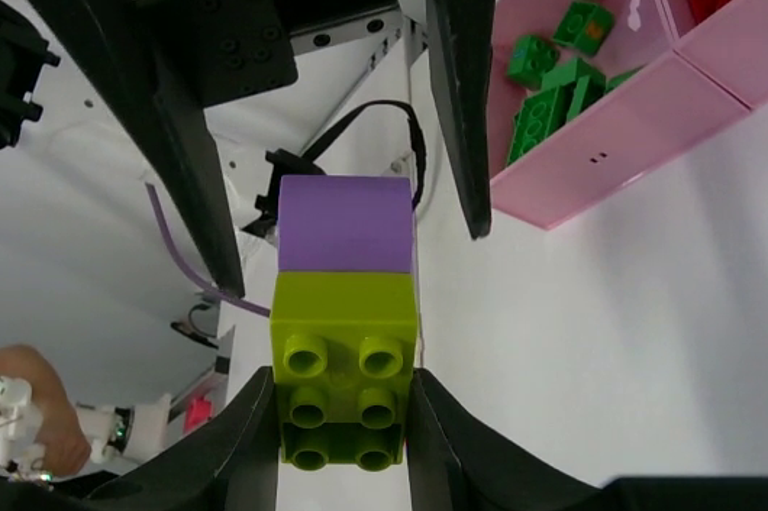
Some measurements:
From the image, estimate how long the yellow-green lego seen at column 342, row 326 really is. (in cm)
5
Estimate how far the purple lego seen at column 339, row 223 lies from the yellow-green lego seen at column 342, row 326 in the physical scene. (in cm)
3
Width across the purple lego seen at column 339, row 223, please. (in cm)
3
